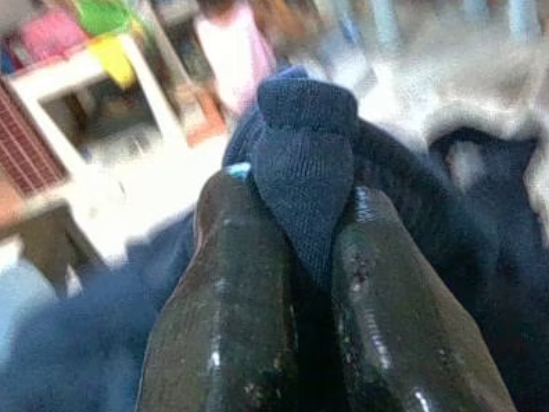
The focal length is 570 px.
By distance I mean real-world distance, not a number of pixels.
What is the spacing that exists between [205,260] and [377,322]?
2.1 cm

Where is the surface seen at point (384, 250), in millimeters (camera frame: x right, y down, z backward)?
(13, 5, -68)

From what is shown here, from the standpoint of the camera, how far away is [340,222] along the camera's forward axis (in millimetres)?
75

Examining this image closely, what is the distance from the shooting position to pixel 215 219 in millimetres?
73

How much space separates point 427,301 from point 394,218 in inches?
0.61

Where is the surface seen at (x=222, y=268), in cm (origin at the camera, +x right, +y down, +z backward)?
(-0.6, 0.7, -6.4)

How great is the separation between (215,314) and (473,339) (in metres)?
0.03

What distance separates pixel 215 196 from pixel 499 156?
0.27 m

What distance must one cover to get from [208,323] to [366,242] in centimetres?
2.2

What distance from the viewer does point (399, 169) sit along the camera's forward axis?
0.348 feet

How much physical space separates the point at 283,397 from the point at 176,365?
0.01 m

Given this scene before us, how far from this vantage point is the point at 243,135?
3.62 inches

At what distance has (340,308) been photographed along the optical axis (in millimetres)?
66

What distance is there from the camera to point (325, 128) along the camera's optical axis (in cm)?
7.9

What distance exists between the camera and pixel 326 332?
75 millimetres

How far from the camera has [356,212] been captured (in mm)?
75

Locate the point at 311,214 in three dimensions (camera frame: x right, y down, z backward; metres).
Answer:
(0.005, 0.001, -0.074)

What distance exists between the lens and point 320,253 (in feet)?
0.24
